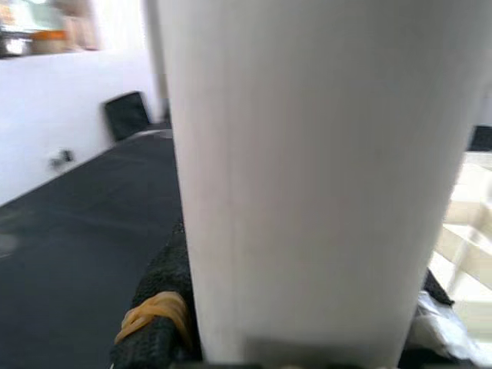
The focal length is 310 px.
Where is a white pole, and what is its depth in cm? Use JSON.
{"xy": [324, 114], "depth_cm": 4.5}
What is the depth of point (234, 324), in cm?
6.3
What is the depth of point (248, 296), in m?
0.06
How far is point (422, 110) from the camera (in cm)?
4.5
